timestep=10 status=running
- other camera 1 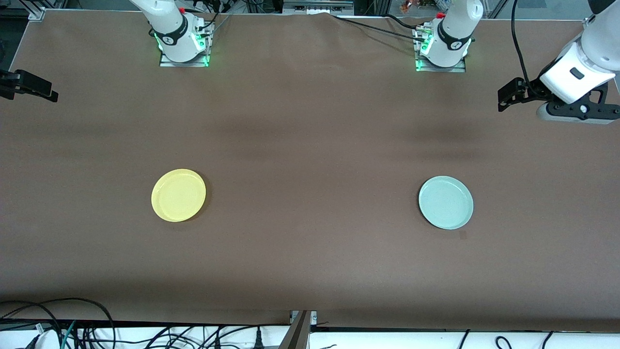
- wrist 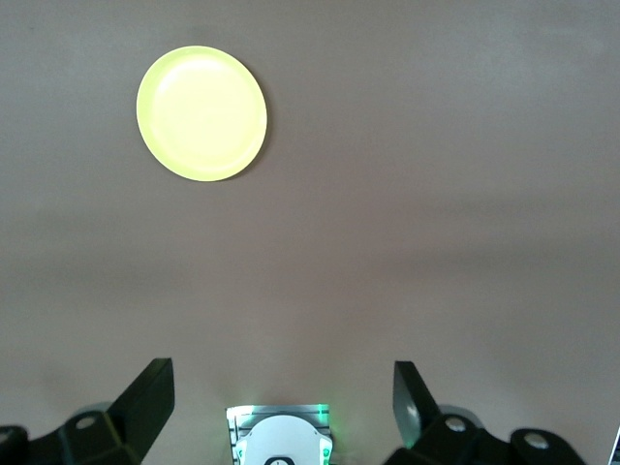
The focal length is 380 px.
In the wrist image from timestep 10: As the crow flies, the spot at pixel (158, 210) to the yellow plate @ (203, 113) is 7 in.
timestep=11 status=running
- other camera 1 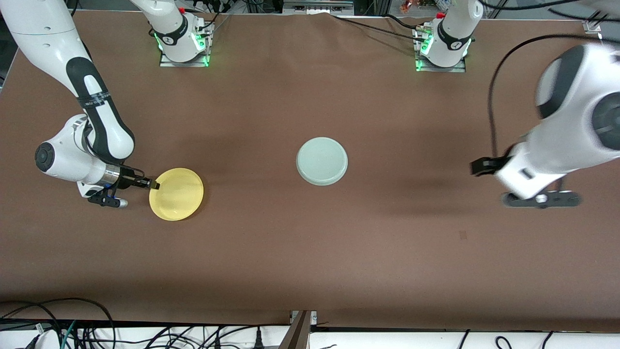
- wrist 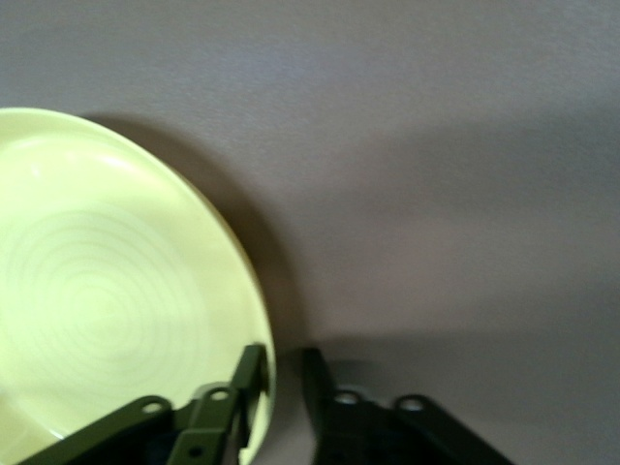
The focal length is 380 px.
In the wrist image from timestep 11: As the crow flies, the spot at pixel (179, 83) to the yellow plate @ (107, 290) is 4 in.
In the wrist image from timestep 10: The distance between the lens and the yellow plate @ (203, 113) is 22 in.
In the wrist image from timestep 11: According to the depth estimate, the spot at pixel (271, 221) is 6 in from the camera.
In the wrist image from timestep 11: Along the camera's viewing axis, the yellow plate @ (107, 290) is 7 in out.
